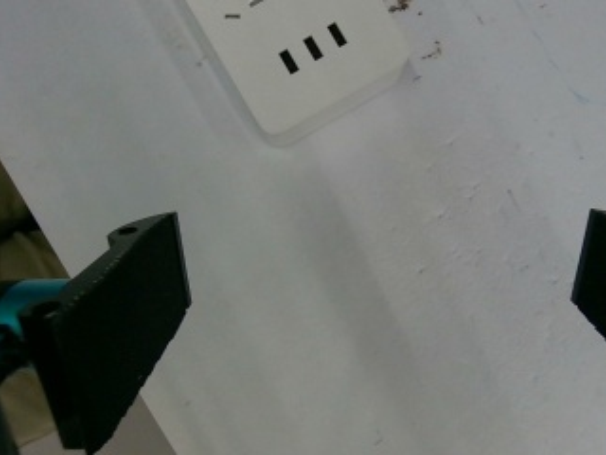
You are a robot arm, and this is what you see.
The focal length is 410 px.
The distance between the lens and point (588,129) is 23 cm.
The distance between the lens and point (370,169) is 23 cm.
The distance between the lens and point (93,139) is 24 cm.
